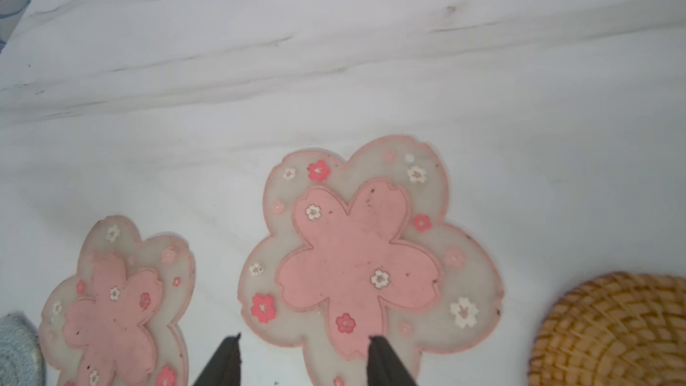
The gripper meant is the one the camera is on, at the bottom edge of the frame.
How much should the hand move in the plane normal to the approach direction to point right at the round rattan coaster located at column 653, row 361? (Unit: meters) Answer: Shift 0.151 m right and 0.042 m down.
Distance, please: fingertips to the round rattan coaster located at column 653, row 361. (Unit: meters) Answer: The gap is 0.160 m.
